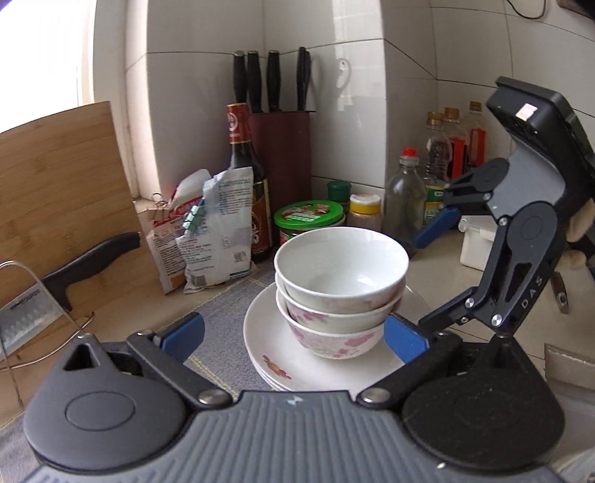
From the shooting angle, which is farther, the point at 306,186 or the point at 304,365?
the point at 306,186

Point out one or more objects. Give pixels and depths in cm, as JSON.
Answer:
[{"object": "green-lidded jar", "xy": [309, 219], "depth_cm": 37.9}, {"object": "plain white bowl", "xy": [340, 260], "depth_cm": 25.8}, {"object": "dark sauce bottle", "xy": [246, 155], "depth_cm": 37.3}, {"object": "knife block", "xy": [283, 160], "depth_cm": 42.4}, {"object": "bamboo cutting board", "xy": [63, 193], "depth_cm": 23.1}, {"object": "pink-flowered bowl", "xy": [335, 338], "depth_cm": 19.2}]

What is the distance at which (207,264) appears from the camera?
359mm

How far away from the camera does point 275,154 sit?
1.348 ft

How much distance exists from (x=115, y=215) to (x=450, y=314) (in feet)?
1.14

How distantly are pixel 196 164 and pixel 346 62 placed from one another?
0.30 m

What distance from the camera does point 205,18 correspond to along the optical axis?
33.2cm

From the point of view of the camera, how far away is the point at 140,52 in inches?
11.72

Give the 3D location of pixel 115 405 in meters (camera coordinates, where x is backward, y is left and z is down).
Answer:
(-0.044, 0.039, 0.034)

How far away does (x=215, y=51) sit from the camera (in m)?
0.37

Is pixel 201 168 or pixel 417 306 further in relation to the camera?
pixel 201 168

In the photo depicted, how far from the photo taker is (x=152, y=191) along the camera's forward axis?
411 mm

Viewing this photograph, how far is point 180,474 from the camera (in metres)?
0.03

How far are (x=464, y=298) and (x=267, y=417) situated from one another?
0.16 metres

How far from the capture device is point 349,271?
25.5cm

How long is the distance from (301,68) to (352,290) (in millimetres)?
362

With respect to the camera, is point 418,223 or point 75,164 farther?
point 418,223

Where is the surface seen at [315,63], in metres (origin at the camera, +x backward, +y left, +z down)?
(-0.403, -0.036, -0.323)
